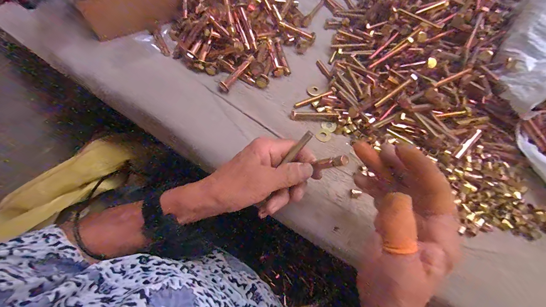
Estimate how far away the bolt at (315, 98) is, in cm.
32.4
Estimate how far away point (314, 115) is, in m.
0.30
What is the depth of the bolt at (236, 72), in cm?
32.1
